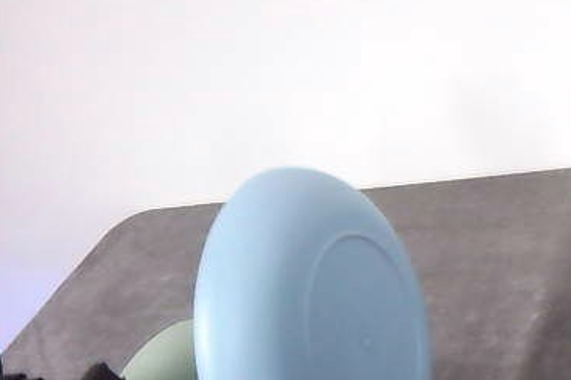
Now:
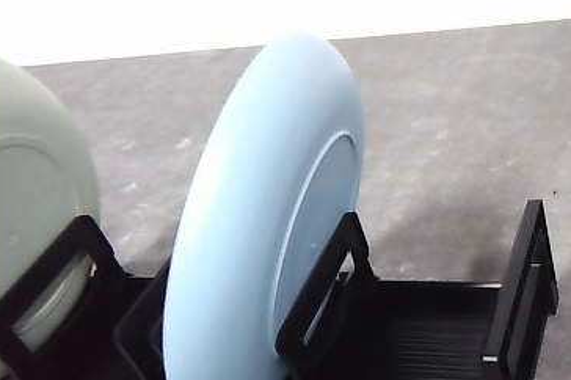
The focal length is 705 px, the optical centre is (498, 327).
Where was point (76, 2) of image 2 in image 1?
[207, 161]
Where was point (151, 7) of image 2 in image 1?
[272, 163]
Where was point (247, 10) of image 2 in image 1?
[355, 163]
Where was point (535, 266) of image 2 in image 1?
out of view
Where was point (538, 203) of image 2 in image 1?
out of view
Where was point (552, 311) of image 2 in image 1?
out of view
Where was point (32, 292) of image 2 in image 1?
out of view
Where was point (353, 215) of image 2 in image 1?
out of view
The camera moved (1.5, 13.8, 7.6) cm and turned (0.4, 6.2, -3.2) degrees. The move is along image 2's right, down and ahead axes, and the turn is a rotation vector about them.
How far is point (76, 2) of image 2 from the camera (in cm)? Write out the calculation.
In image 1: (207, 161)
Lens distortion: small
With the camera's turn undone = (207, 161) rotated by (-0.4, -6.2, 3.2) degrees = (124, 139)
Parallax in y = 139 - 2 = 137 px
Pixels from centre = 139 - 327 = -188 px
Depth = (focal length * move down - pixels from centre * move ahead) / parallax = (705 * 13.8 - (-188) * 7.6) / 137 = (9729 - (-1428.8)) / 137 = 11157.8 / 137 = 81.4 cm
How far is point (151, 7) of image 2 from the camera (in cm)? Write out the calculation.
In image 1: (272, 163)
Lens distortion: small
With the camera's turn undone = (272, 163) rotated by (-0.4, -6.2, 3.2) degrees = (195, 146)
Parallax in y = 146 - 7 = 139 px
Pixels from centre = 146 - 327 = -181 px
Depth = (focal length * move down - pixels from centre * move ahead) / parallax = (705 * 13.8 - (-181) * 7.6) / 139 = (9729 - (-1375.6)) / 139 = 11104.6 / 139 = 79.9 cm
